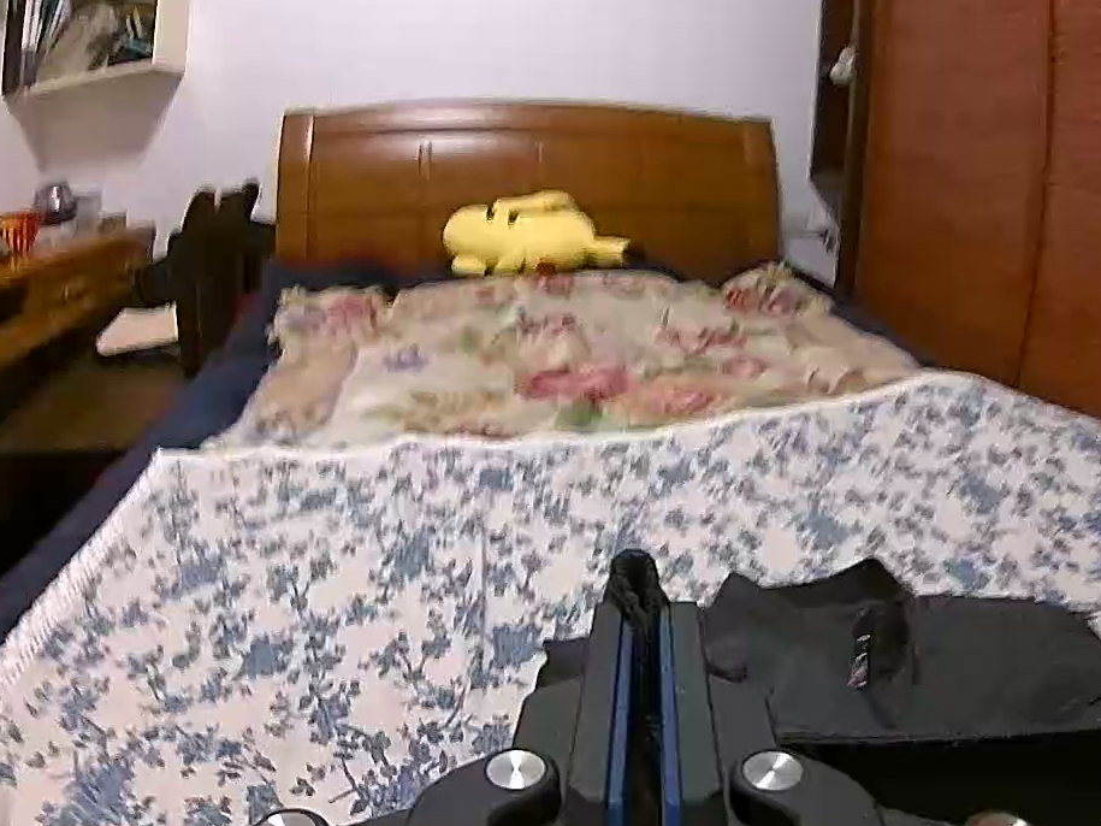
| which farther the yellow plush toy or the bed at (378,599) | The yellow plush toy. |
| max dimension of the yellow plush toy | 390 millimetres. |
